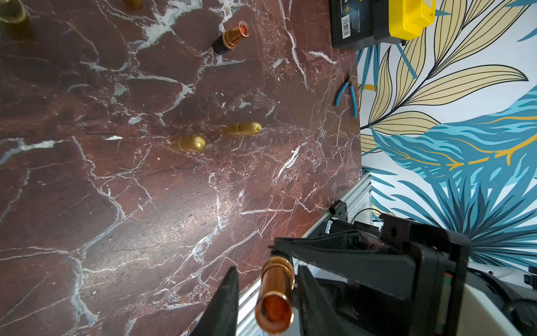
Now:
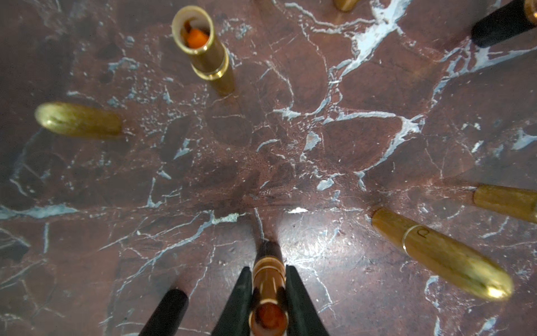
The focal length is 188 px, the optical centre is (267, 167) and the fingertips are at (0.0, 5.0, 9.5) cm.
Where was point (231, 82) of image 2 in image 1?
[28, 29]
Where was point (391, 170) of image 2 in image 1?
[179, 113]
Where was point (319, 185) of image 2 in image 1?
[130, 121]
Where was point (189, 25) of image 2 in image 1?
out of view
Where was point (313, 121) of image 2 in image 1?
[119, 76]
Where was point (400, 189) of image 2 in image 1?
[186, 125]
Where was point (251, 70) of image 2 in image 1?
[51, 25]
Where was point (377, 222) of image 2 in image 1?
[175, 143]
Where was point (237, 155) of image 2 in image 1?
[45, 92]
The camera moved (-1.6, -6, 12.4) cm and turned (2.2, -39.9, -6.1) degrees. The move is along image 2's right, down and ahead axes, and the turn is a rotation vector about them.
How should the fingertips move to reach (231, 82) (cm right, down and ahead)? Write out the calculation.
Same point in image 1: (28, 29)
Lens distortion: small
Without the rotation = (28, 29) rotated by (-2.2, 39.9, 6.1) degrees = (237, 76)
Parallax in x = 237 − 231 = 6 px, too small to triangulate
Depth by eye ≈ 12.0 cm
Right of the camera ≈ -2.4 cm
Down from the camera ≈ -5.1 cm
From the fingertips = (right, down, depth) − fingertips = (-2.4, -5.1, 12.0) − (0.0, 5.0, 9.5) = (-2.4, -10.1, 2.5) cm
Is that point where the fingertips would close? no
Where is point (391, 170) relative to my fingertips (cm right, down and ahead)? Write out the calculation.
Same point in image 1: (179, 113)
Lens distortion: small
Without the rotation = (179, 113) rotated by (-2.2, 39.9, 6.1) degrees = (322, 122)
Parallax in x = 322 − 391 = -69 px
Pixels from centre = 322 − 267 = 55 px
Depth = (focal length × move right − pixels from centre × move ahead) / parallax = (188 × (-1.6) − 55 × 12.4) / (-69) = (-300.8 − 682) / (-69) = -982.8 / (-69) = 14.2 cm
Right of the camera = (x − centre x) × depth / focal length = (391 − 267) × 14.2 / 188 = 9.4 cm
Down from the camera = (y − centre y) × depth / focal length = (170 − 167) × 14.2 / 188 = 0.2 cm
From the fingertips = (right, down, depth) − fingertips = (9.4, 0.2, 14.2) − (0.0, 5.0, 9.5) = (9.4, -4.8, 4.7) cm
Is that point where the fingertips would close? no
